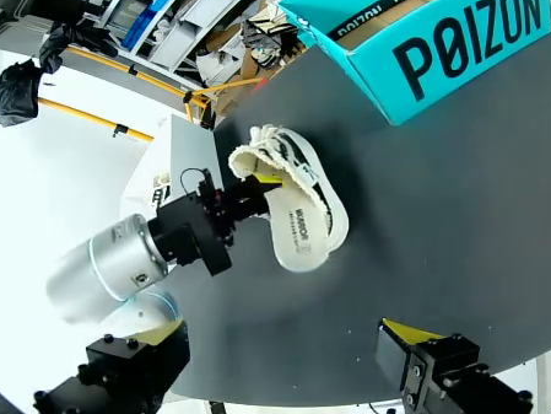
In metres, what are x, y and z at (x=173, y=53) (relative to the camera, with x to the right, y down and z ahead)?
(-0.902, -1.385, 1.880)

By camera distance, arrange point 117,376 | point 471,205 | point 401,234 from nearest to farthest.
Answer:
point 117,376 < point 471,205 < point 401,234

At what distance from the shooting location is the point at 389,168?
0.329 meters

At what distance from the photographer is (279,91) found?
54.5 cm

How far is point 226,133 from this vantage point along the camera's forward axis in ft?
2.119

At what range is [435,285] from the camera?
250mm

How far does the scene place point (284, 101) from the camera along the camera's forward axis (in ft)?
1.715

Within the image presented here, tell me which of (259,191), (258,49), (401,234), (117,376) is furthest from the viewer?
(258,49)

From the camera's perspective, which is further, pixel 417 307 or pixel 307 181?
pixel 307 181

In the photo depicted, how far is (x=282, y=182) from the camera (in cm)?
37.5

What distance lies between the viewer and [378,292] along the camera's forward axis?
0.971 feet

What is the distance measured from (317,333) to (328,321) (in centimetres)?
2.7

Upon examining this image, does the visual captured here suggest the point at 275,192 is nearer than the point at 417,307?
No

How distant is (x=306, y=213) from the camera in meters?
0.347

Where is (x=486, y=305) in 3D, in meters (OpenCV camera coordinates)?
(0.235, 0.102, 0.200)

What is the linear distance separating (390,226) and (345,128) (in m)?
0.180

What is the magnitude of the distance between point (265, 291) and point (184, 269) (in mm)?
294

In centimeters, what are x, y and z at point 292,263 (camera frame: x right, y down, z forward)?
(2.2, 7.2, 32.4)

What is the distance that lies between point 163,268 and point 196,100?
2.082 m

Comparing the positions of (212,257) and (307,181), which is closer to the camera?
(212,257)

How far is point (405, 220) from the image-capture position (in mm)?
297

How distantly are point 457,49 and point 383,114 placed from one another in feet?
0.526

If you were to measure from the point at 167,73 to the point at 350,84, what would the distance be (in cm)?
218.4
